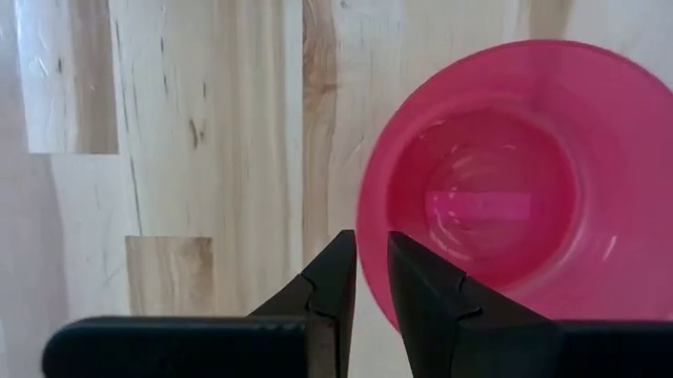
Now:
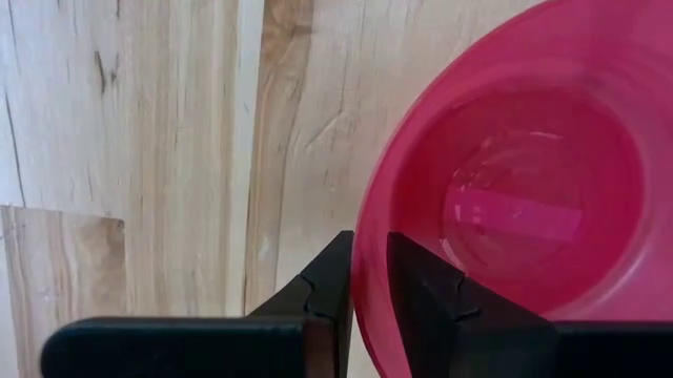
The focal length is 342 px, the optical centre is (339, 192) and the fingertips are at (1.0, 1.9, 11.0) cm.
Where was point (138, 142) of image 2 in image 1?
[220, 178]
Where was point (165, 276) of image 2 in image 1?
[243, 277]
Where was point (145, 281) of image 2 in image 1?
[228, 283]
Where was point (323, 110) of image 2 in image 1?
[350, 140]
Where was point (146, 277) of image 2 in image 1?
[229, 280]
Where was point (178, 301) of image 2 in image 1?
[253, 298]
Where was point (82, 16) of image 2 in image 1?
[181, 98]
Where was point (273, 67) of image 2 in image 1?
[313, 115]
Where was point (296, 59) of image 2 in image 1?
[327, 107]
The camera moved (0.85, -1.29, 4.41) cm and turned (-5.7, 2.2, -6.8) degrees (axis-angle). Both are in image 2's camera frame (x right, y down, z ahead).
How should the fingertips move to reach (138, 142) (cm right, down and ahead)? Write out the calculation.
Match in image 1: (220, 178)
Lens distortion: small
With the camera's turn undone = (220, 178) rotated by (5.7, -2.2, 6.8) degrees = (208, 128)
Disparity in x = 208 − 138 = 70 px
Pixels from centre = 208 − 339 = -131 px
Depth = (focal length × move right − pixels from centre × move ahead) / disparity = (342 × 0.85 − (-131) × 4.41) / 70 = (290.7 − (-577.71)) / 70 = 868.41 / 70 = 12.4 cm
Right of the camera = (x − centre x) × depth / focal length = (138 − 339) × 12.4 / 342 = -7.3 cm
Down from the camera = (y − centre y) × depth / focal length = (142 − 192) × 12.4 / 342 = -1.8 cm
Offset = (right, down, depth) − fingertips = (-7.3, -1.8, 12.4) − (1.0, 1.9, 11.0) = (-8.3, -3.7, 1.4) cm
If I closed now, would that point be between the fingertips? no
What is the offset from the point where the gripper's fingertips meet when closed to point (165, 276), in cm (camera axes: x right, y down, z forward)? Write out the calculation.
Match in image 1: (243, 277)
Lens distortion: small
With the camera's turn undone = (243, 277) rotated by (5.7, -2.2, 6.8) degrees = (223, 230)
Disparity in x = 223 − 165 = 58 px
Pixels from centre = 223 − 339 = -116 px
Depth = (focal length × move right − pixels from centre × move ahead) / disparity = (342 × 0.85 − (-116) × 4.41) / 58 = (290.7 − (-511.56)) / 58 = 802.26 / 58 = 13.8 cm
Right of the camera = (x − centre x) × depth / focal length = (165 − 339) × 13.8 / 342 = -7.0 cm
Down from the camera = (y − centre y) × depth / focal length = (276 − 192) × 13.8 / 342 = 3.4 cm
Offset = (right, down, depth) − fingertips = (-7.0, 3.4, 13.8) − (1.0, 1.9, 11.0) = (-8.0, 1.5, 2.8) cm
If I closed now, would that point be between the fingertips? no
